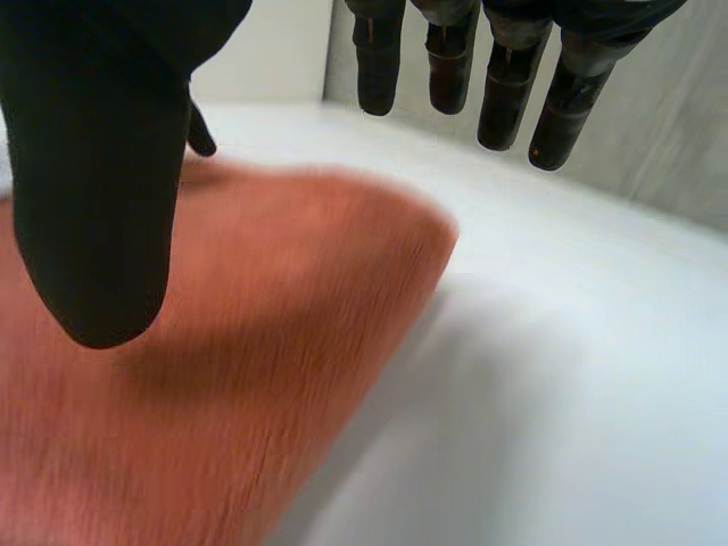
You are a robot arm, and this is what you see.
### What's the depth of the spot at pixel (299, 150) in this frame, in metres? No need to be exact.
0.53 m

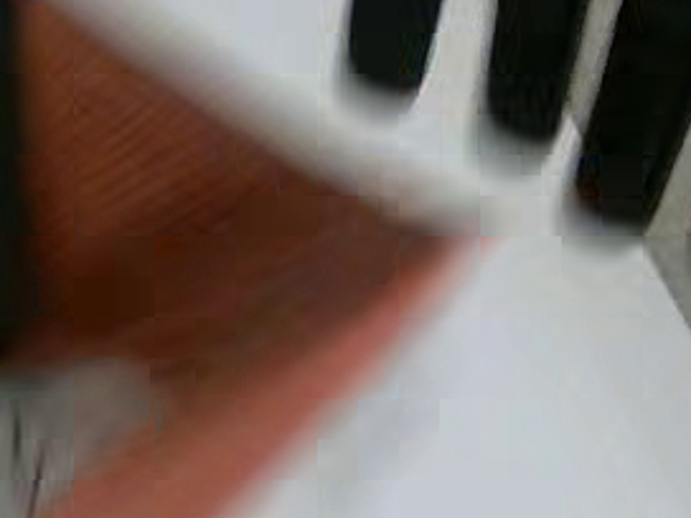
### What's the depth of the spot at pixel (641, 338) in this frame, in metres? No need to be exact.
0.45 m

